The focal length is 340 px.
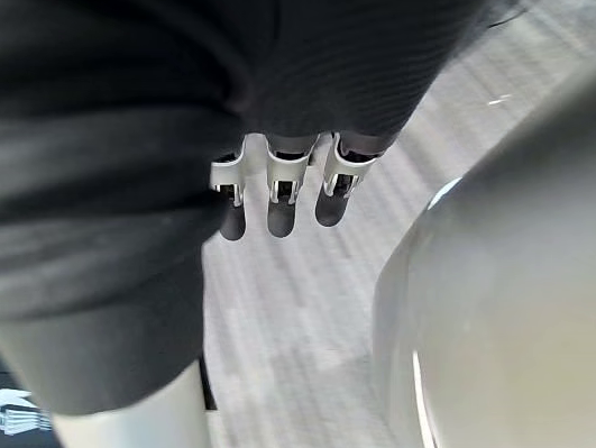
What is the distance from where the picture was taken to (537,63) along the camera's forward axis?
0.652 m

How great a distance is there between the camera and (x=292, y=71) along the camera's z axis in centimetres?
6.4

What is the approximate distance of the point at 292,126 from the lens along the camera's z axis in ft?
0.277

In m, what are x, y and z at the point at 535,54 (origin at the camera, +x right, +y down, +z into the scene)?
(0.414, -0.295, 0.658)

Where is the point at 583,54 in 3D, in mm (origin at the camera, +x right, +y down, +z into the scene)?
(471, -280, 625)

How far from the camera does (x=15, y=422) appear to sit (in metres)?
0.442

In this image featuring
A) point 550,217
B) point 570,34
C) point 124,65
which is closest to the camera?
point 124,65

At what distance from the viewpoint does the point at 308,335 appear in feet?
2.103

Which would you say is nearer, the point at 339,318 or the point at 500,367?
the point at 500,367

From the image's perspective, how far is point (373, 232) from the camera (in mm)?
661

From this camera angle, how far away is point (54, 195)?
0.137 feet

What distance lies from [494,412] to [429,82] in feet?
0.410

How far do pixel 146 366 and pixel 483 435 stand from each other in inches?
7.38

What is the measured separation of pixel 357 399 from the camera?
56.4cm

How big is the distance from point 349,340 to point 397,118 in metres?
0.569

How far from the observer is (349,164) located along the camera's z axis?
0.132 meters

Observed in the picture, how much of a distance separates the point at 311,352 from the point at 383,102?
1.994 feet

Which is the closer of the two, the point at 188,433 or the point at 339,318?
the point at 188,433

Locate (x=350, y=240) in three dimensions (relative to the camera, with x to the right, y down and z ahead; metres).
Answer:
(0.101, 0.034, 0.674)

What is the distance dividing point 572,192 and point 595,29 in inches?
29.25

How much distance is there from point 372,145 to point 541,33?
0.755 m

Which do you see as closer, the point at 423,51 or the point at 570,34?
the point at 423,51

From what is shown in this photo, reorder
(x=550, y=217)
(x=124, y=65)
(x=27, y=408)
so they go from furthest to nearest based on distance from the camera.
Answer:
(x=27, y=408) → (x=550, y=217) → (x=124, y=65)
